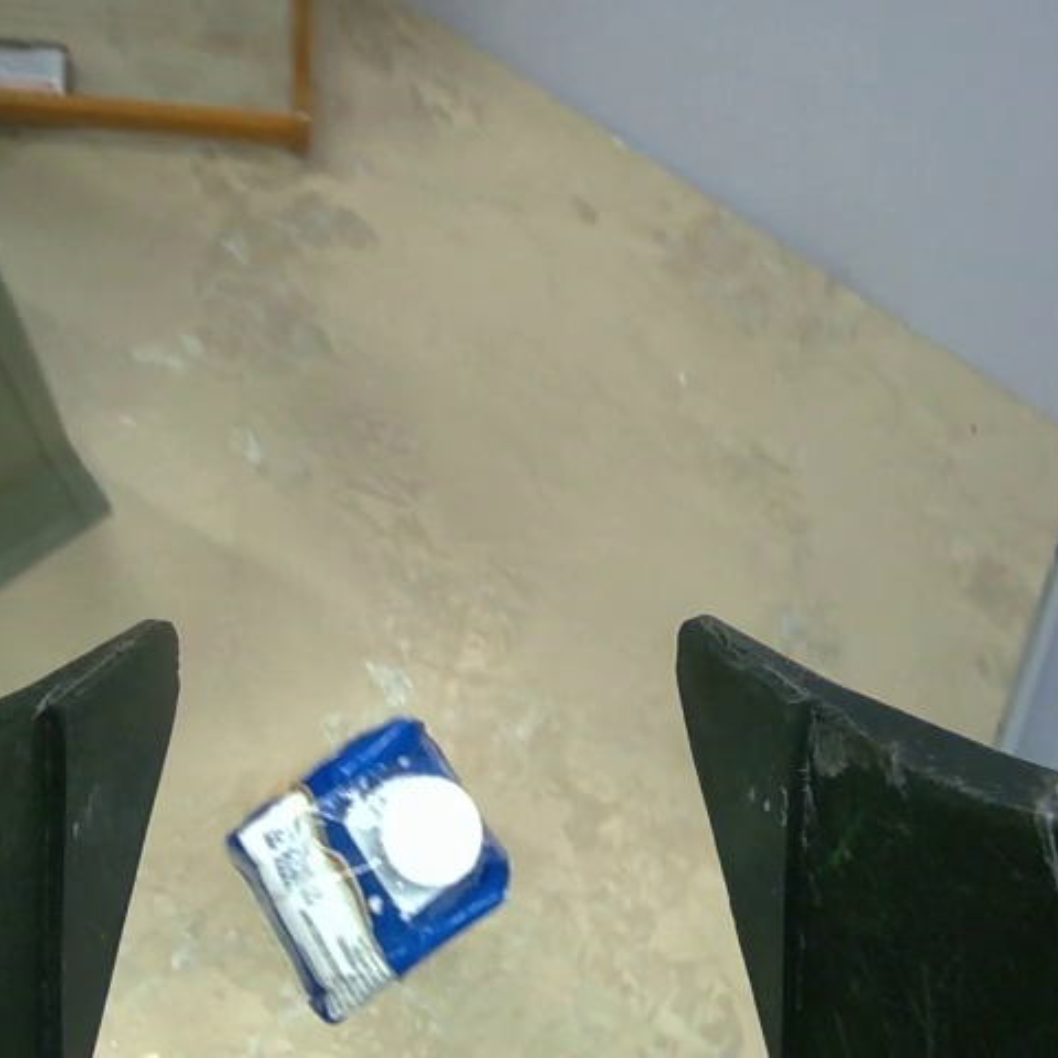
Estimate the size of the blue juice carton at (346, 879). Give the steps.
True size ~ 6.3 cm
Endpoints: (277, 930), (465, 795)
Size in the image = sqrt((465 - 277)**2 + (930 - 795)**2) = 231 px
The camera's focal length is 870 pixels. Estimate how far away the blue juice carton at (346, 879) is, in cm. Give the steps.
Depth = focal length * true size / size in the image = 870 * 6.3 / 231 = 23.7 cm
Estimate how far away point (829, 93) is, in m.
0.520
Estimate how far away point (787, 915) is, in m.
0.104
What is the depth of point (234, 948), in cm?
43.2
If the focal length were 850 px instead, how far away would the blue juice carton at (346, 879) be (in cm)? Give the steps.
Depth = focal length * true size / size in the image = 850 * 6.3 / 231 = 23.2 cm
